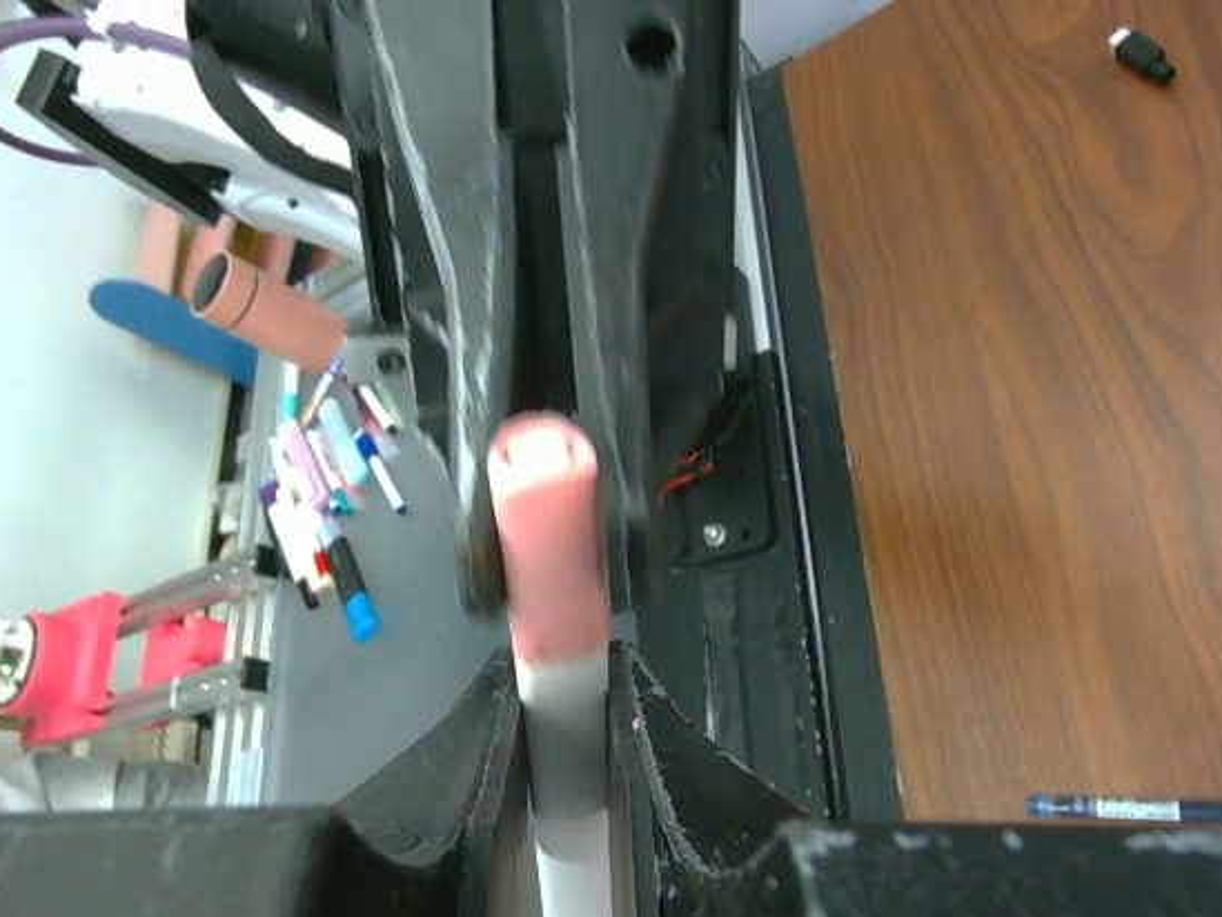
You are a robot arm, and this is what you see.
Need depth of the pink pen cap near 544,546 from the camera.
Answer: 4.0 in
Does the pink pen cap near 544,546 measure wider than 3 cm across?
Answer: no
